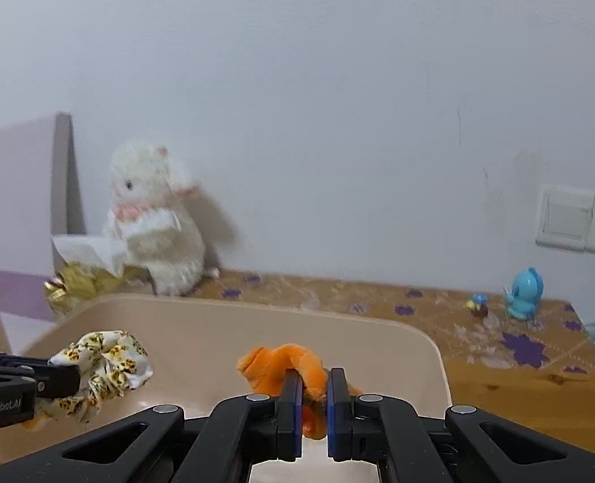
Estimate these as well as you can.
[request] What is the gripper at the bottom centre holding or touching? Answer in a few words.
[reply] a soft orange item
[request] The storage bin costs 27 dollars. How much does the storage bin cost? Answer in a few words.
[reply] 27 dollars
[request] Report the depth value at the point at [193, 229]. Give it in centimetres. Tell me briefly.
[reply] Roughly 59.9 centimeters.
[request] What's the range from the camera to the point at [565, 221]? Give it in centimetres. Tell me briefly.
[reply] The depth is 50.9 centimeters.
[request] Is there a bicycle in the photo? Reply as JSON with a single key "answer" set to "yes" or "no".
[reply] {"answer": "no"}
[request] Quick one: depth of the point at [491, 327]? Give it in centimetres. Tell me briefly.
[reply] Depth: 48.1 centimeters.
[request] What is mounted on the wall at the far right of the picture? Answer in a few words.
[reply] a white light switch
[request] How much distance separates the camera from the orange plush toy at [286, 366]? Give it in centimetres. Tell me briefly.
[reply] Its depth is about 13.0 centimeters.
